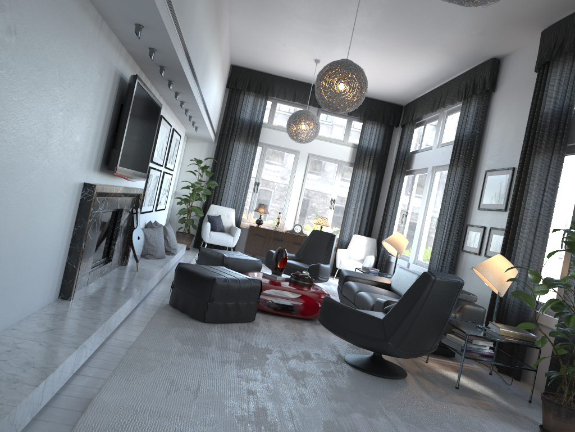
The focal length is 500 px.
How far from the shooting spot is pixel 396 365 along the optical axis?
12.4 feet

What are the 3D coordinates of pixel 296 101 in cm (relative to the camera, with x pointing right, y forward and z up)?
(15, 880, 167)

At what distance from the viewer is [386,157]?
9091 mm

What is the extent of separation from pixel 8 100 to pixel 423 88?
22.3ft

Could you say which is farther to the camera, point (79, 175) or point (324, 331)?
point (324, 331)

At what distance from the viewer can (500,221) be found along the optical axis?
5221 millimetres

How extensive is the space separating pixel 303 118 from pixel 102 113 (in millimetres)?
4294

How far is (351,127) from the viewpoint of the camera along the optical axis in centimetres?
915

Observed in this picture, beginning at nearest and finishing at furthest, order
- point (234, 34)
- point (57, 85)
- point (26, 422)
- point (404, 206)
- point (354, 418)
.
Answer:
point (26, 422)
point (57, 85)
point (354, 418)
point (234, 34)
point (404, 206)

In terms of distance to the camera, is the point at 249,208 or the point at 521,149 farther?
the point at 249,208

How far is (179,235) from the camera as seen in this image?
8177 mm

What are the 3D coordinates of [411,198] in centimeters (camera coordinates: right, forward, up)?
(203, 812, -5)

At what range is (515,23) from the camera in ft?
16.4

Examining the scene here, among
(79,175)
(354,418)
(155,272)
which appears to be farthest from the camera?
(155,272)

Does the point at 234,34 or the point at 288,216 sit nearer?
the point at 234,34

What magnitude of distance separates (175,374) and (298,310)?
8.27 ft

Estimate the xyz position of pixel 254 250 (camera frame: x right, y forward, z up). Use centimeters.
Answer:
(-56, 845, -93)

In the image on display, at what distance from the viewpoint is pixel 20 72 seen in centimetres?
206

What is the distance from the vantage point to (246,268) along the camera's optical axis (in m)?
5.66

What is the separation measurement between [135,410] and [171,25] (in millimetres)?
2109

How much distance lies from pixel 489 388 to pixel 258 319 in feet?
6.40

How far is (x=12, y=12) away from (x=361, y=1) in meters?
4.02

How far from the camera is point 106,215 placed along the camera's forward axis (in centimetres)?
402
